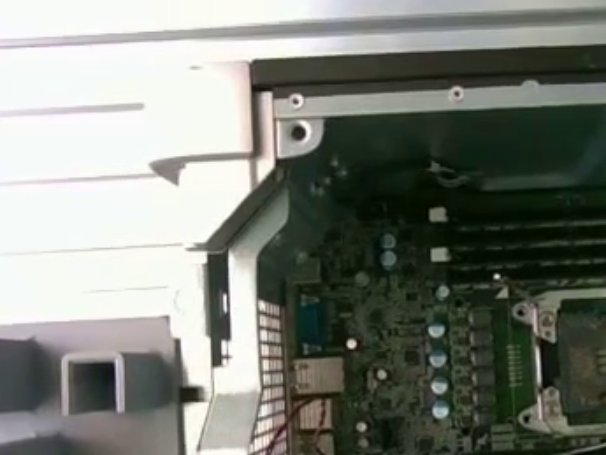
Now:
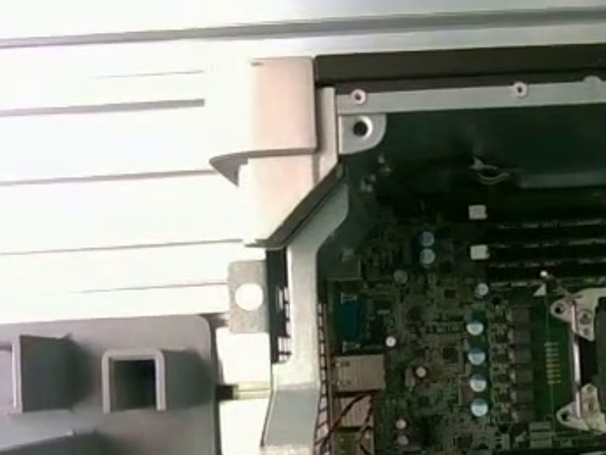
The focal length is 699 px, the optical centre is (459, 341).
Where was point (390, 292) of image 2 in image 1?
[352, 294]
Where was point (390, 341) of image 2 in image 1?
[351, 344]
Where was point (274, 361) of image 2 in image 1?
[216, 364]
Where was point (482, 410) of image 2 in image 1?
[443, 412]
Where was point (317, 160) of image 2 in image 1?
[254, 164]
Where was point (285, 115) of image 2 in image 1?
[222, 119]
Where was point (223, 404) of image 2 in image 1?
[188, 406]
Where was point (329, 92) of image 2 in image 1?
[267, 96]
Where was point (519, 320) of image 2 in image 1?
[480, 322]
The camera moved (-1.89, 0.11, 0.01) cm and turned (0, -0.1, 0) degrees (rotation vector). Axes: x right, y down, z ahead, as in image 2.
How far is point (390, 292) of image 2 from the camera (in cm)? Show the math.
In image 1: (352, 294)
Lens distortion: small
Without the rotation = (352, 294) rotated by (0, 0.1, 0) degrees = (353, 294)
Shift in x = 353 - 390 = -37 px
Pixels from centre = 353 - 459 = -106 px
Depth = (focal length · move right - pixels from centre · move ahead) / shift = (699 · (-1.89) - (-106) · 0.01) / (-37) = (-1321.11 - (-1.06)) / (-37) = -1320.05 / (-37) = 35.7 cm
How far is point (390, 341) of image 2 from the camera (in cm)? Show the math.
In image 1: (351, 344)
Lens distortion: small
Without the rotation = (351, 344) rotated by (0, 0.1, 0) degrees = (352, 344)
Shift in x = 352 - 390 = -38 px
Pixels from centre = 352 - 459 = -107 px
Depth = (focal length · move right - pixels from centre · move ahead) / shift = (699 · (-1.89) - (-107) · 0.01) / (-38) = (-1321.11 - (-1.07)) / (-38) = -1320.04 / (-38) = 34.7 cm
